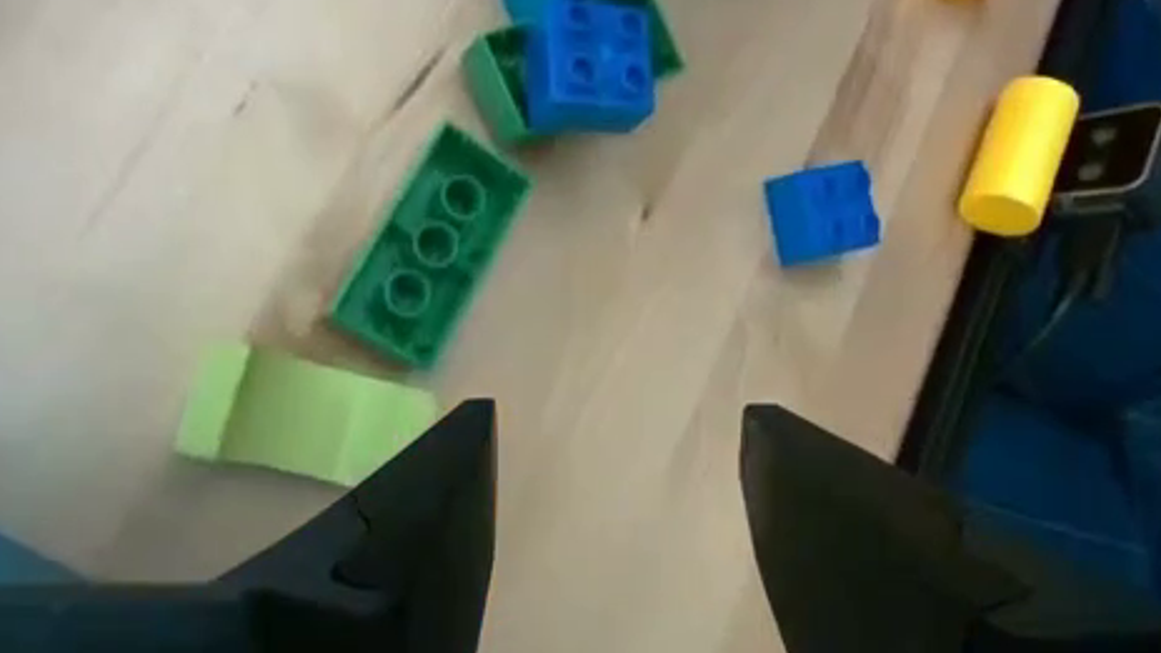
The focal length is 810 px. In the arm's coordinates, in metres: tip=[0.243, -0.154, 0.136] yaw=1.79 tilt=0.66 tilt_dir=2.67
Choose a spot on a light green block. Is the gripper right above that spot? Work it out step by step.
Light green block: at (299, 414)
Going straight down, the gripper lands at: (367, 426)
Offset right in the picture: about -0.017 m
Offset up in the picture: about 0.004 m
Picture right, in the arm's axes = (cos(yaw), sin(yaw)) = (cos(1.79), sin(1.79)) = (-0.217, 0.976)
Picture up, in the arm's axes = (-sin(yaw), cos(yaw)) = (-0.976, -0.217)
Move = offset right * picture right + offset up * picture up = -0.017 * (-0.217, 0.976) + 0.004 * (-0.976, -0.217) = (0.000, -0.017) m
Target = tip + move = (0.243, -0.154) + (0.000, -0.017) = (0.243, -0.171) m
Distance to move = sqrt(0.000^2 + (-0.017)^2) = 0.017 m
Lined up (within 0.02 m)? 0.017 < 0.02, so yes
